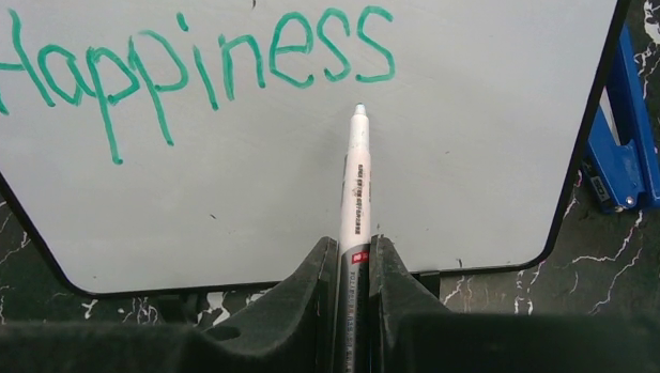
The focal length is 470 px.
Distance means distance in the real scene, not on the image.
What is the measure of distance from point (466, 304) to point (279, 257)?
134mm

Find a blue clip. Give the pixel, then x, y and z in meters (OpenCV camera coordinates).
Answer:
(625,140), at (0.216, -0.034, 0.317)

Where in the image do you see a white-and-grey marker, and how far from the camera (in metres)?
(356, 188), 0.157 metres

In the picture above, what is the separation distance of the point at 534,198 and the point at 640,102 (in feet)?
0.450

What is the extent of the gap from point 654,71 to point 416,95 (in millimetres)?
269

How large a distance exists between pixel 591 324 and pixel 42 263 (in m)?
0.363

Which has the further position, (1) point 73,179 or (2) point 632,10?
(2) point 632,10

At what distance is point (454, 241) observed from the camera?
10.83 inches

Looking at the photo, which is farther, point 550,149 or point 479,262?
point 479,262

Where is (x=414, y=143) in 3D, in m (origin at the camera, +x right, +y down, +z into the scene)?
(0.043, -0.022, 0.233)

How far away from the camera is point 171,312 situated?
312 mm

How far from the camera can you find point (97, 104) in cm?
22.0

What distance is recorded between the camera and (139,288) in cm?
29.5

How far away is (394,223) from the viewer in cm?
26.6

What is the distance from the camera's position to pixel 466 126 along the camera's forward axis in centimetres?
22.6

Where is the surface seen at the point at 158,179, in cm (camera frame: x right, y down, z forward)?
(-8.6, -0.4, 24.5)

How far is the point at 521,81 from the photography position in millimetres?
211

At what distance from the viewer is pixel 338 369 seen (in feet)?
0.347

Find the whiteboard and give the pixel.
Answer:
(502, 145)

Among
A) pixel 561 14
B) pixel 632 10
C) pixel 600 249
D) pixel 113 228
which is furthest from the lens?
pixel 632 10
